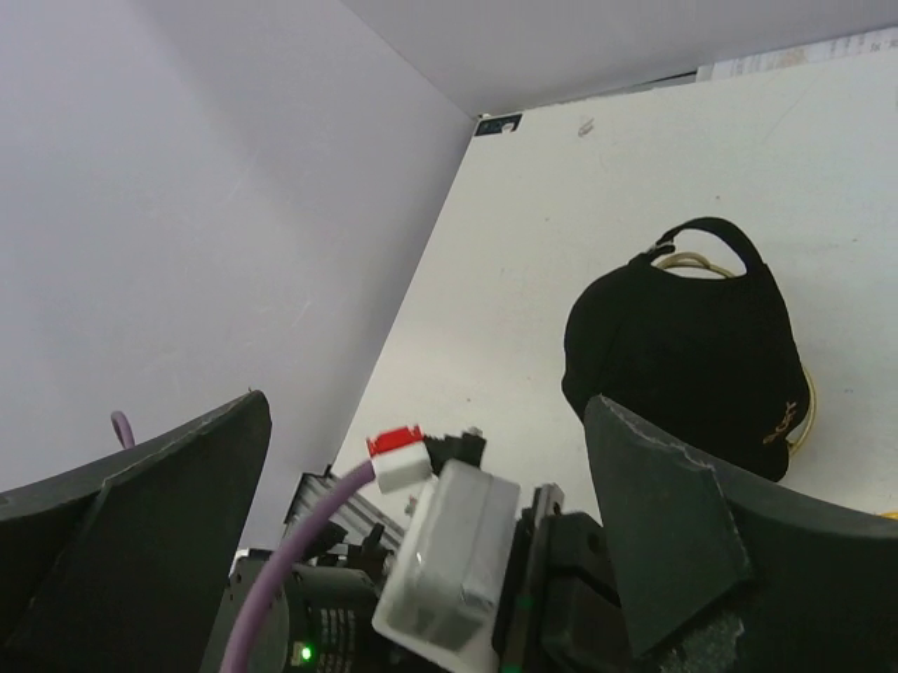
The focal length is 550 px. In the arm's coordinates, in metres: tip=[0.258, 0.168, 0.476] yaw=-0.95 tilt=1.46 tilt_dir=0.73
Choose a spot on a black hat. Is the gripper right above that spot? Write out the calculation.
Black hat: at (696, 354)
Spot straight below the gripper: (833, 580)
Gap right in the image: about 0.003 m
Gap up in the image: about 0.115 m
Image right, in the arm's axes = (cos(yaw), sin(yaw)) = (cos(-0.95), sin(-0.95)) = (0.582, -0.813)
Image up, in the arm's axes = (-sin(yaw), cos(yaw)) = (0.813, 0.582)
Move = gap right * image right + gap up * image up = 0.003 * (0.582, -0.813) + 0.115 * (0.813, 0.582) = (0.095, 0.064) m
Goal = tip + move = (0.258, 0.168) + (0.095, 0.064) = (0.353, 0.232) m
Length of the move = sqrt(0.095^2 + 0.064^2) = 0.115 m
Lined up (within 0.02 m)? 0.115 >= 0.02, so no
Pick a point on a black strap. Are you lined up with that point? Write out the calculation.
Black strap: at (724, 230)
Spot straight below the gripper: (833, 580)
Gap right in the image: about 0.041 m (measured parallel to the ground, though from here the point appears left of the landing spot)
Gap up in the image: about 0.195 m
Image right, in the arm's axes = (cos(yaw), sin(yaw)) = (cos(-0.95), sin(-0.95)) = (0.582, -0.813)
Image up, in the arm's axes = (-sin(yaw), cos(yaw)) = (0.813, 0.582)
Move = gap right * image right + gap up * image up = 0.041 * (0.582, -0.813) + 0.195 * (0.813, 0.582) = (0.182, 0.080) m
Goal = tip + move = (0.258, 0.168) + (0.182, 0.080) = (0.440, 0.248) m
Length of the move = sqrt(0.182^2 + 0.080^2) = 0.199 m
Lined up (within 0.02 m)? 0.199 >= 0.02, so no
